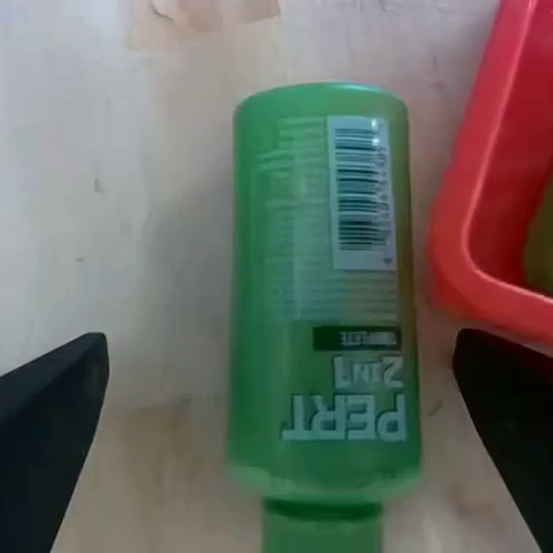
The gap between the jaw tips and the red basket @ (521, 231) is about 0.059 m.
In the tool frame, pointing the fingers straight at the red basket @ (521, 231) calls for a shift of 0.051 m to the right and 0.026 m up.
